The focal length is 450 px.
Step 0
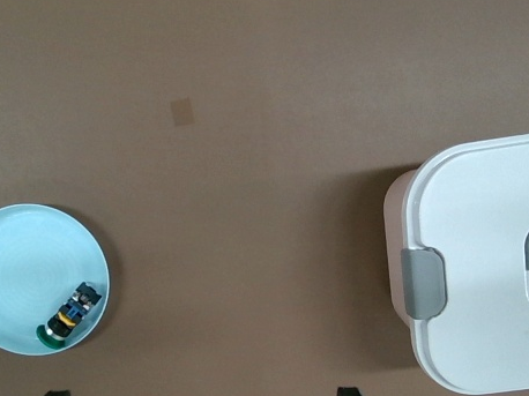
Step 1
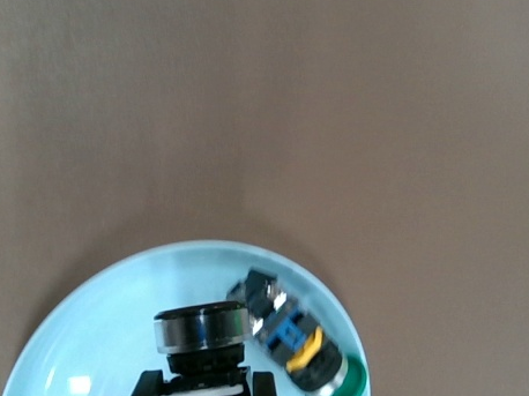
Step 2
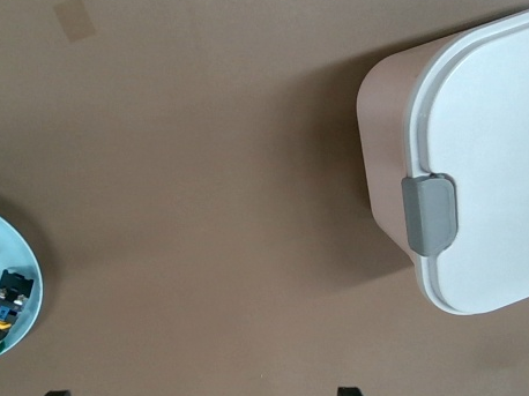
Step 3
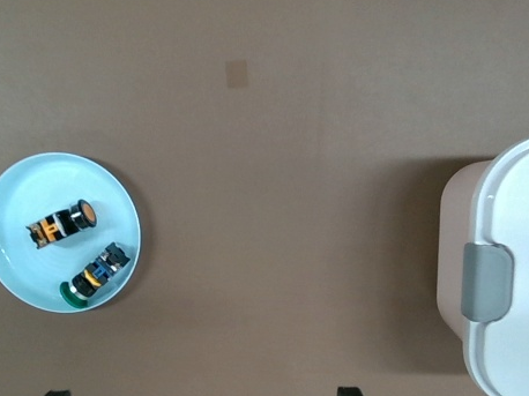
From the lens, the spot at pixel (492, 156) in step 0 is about 15.9 inches away.
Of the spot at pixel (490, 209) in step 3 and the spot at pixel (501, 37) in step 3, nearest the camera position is the spot at pixel (490, 209) in step 3.
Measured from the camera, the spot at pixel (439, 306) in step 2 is 14.9 inches away.
